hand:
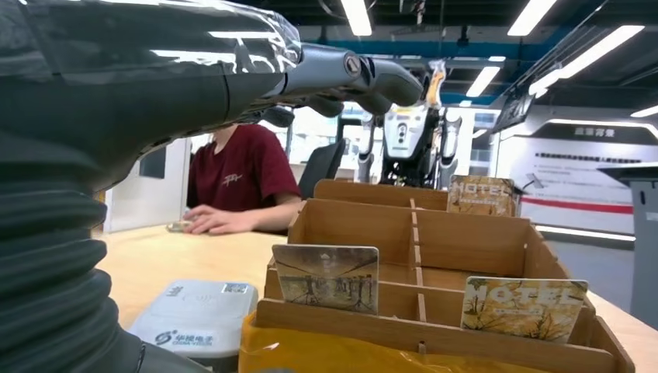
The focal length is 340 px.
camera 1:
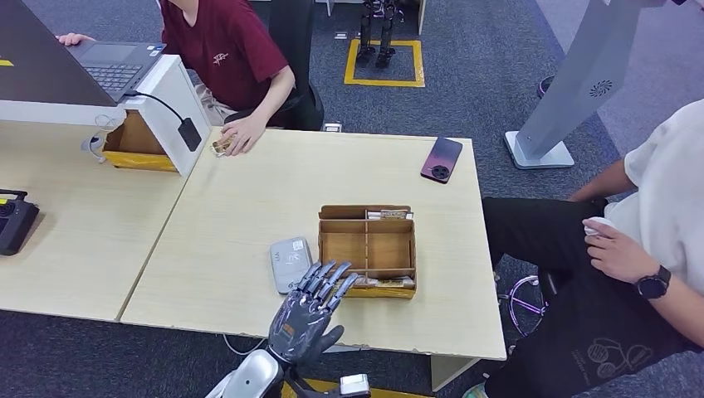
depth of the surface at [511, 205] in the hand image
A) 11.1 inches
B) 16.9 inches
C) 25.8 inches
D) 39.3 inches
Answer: A)
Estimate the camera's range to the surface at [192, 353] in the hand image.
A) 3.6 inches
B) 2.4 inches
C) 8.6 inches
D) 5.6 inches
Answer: C)
